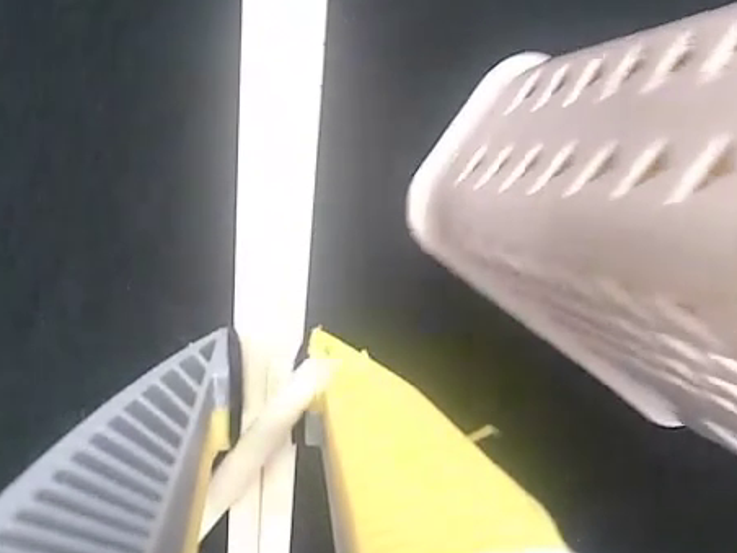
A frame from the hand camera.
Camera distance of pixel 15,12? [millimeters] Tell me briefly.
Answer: The distance between the lens and pixel 15,12 is 202 mm.
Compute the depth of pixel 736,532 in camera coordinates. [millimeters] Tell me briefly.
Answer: Pixel 736,532 appears at a camera distance of 297 mm.
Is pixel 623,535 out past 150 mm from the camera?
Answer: Yes
